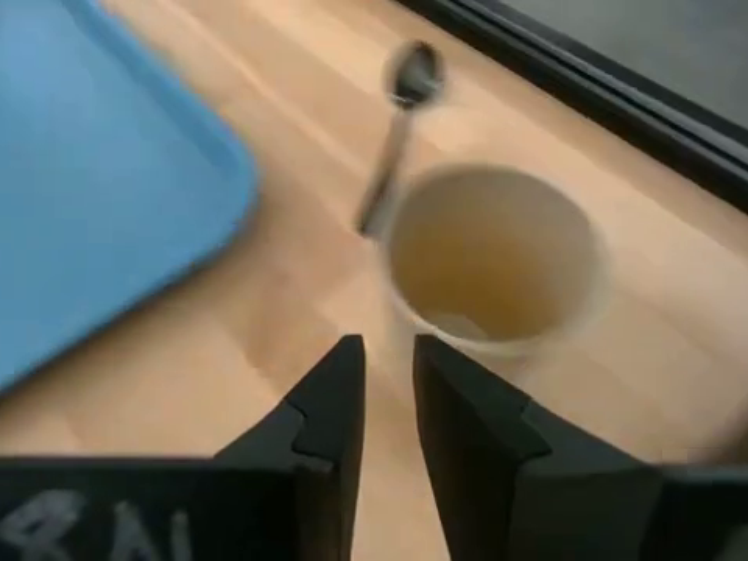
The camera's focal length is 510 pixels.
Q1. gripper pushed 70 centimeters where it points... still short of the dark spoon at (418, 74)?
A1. No.

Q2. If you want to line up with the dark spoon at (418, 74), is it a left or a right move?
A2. Right, as far as I can tell.

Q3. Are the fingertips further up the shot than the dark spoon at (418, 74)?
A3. No.

